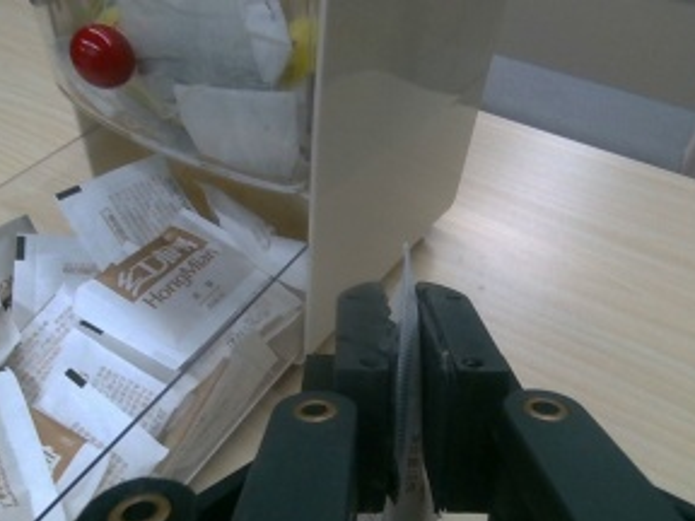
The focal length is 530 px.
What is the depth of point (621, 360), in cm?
27.0
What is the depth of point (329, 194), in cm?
17.4
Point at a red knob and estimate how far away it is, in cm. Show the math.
Location: (102, 56)
Edge pixels: (71, 56), (133, 56)
Span in pixels = 133 − 71 = 62 px
Actual span ≈ 1.7 cm
Distance = focal length × actual span ÷ span in pixels = 530 × 1.7 ÷ 62 = 14.5 cm
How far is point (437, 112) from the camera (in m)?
0.228
